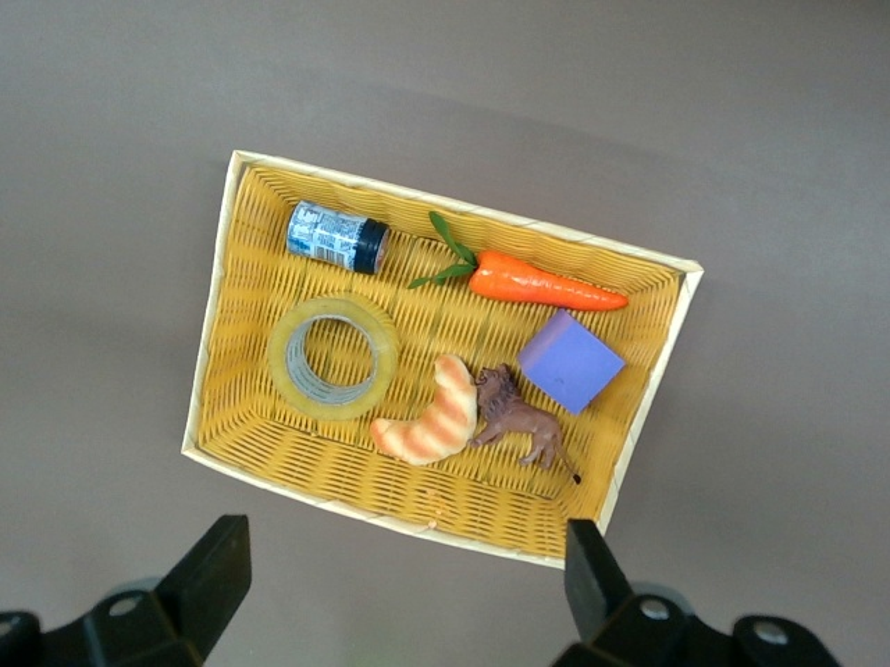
Question: How wide is the tape located at x=320, y=399 from the gripper's point of view?
Answer: I'd put it at 11cm.

Question: Edge to edge, how wide is the brown basket located at x=474, y=500?
Answer: 38cm, roughly.

